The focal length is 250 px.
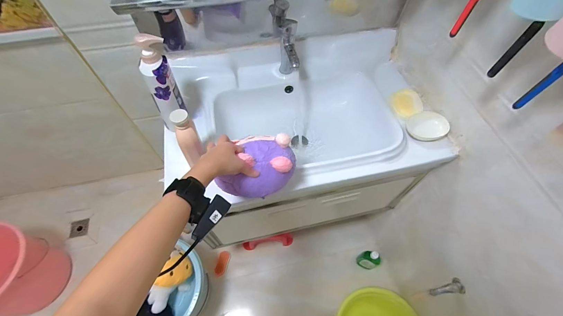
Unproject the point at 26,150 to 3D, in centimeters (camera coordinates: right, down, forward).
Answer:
(-115.5, -3.4, 115.7)

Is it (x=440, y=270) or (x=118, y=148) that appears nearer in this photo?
(x=440, y=270)

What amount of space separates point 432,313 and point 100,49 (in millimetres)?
1439

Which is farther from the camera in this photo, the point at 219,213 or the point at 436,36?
the point at 436,36

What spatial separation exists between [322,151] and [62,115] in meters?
1.085

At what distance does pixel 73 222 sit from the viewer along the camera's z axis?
1.261m

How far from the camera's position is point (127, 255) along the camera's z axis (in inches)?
10.72

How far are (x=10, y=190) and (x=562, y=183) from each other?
1.980 metres

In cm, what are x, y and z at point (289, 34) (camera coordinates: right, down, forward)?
(2.3, -35.0, 72.2)

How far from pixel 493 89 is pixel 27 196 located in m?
1.902

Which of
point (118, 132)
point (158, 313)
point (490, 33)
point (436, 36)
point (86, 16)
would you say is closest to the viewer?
point (490, 33)

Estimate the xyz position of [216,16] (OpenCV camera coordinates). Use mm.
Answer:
(-253, -550, 992)

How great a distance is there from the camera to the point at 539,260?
58.3 centimetres

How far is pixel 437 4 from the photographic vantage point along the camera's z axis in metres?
0.694

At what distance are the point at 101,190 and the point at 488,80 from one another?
1.646 meters

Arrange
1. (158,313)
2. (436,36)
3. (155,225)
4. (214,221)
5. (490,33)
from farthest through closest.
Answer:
(158,313), (436,36), (490,33), (214,221), (155,225)

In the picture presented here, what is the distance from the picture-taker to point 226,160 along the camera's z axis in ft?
1.405

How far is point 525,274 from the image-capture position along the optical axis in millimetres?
626

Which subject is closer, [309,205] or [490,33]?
[490,33]

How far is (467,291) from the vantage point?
31.78 inches

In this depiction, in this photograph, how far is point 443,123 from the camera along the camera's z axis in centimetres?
73.2

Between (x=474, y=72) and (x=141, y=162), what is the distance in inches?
55.72

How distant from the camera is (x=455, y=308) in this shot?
34.53 inches
